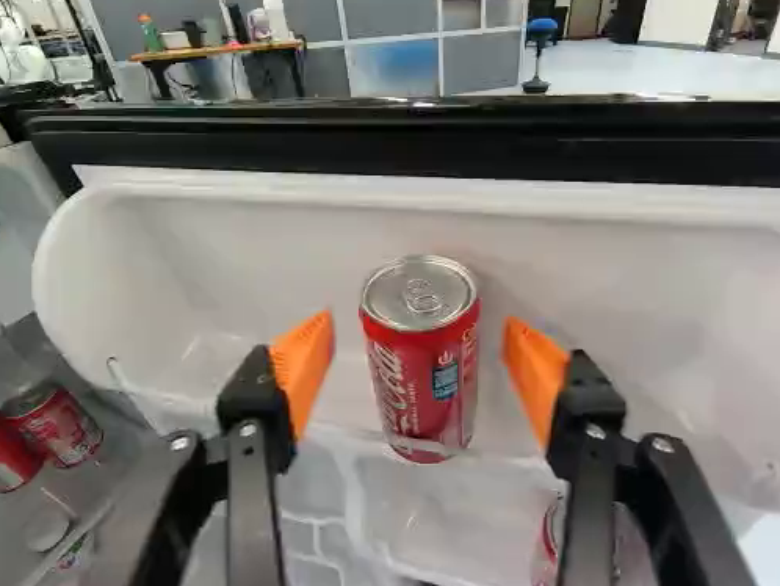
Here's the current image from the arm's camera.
<question>If you cut the picture in two and binned the half without the fridge seen at <715, 248>, which half, left or right, did you bin?</question>
<answer>left</answer>
<question>If the left and right halves of the photo were swapped, would the fridge seen at <715, 248> end up in the right half?</question>
<answer>no</answer>
